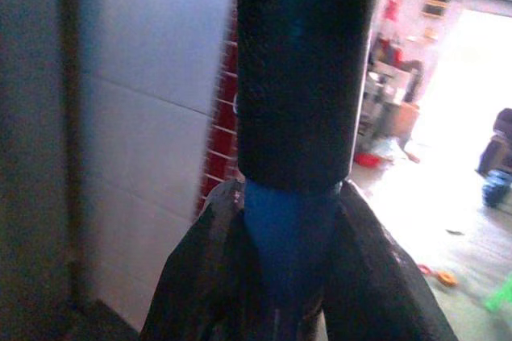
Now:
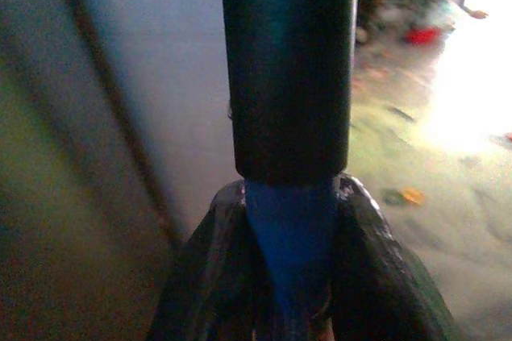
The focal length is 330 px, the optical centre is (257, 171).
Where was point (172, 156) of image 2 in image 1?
[108, 194]
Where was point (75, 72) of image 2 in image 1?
[44, 91]
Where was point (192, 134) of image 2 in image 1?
[133, 178]
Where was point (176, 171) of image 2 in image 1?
[106, 209]
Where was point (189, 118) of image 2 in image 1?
[135, 164]
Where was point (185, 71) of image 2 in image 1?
[145, 122]
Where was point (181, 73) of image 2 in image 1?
[142, 123]
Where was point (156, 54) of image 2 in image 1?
[125, 101]
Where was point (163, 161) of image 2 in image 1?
[96, 196]
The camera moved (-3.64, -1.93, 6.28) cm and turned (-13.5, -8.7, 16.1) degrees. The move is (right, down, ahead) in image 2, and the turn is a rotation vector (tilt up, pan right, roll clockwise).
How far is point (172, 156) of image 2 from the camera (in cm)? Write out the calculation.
Same point in image 1: (108, 194)
Lens distortion: small
Corrected for the turn = (108, 194) rotated by (13.5, 8.7, -16.1) degrees = (165, 149)
Shift in x = 165 - 172 = -7 px, too small to triangulate
Depth by eye ≈ 78.1 cm
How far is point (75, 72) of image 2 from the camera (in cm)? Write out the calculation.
Same point in image 1: (44, 91)
Lens distortion: small
Corrected for the turn = (44, 91) rotated by (13.5, 8.7, -16.1) degrees = (74, 71)
Shift in x = 74 - 75 = -1 px, too small to triangulate
Depth by eye ≈ 55.0 cm
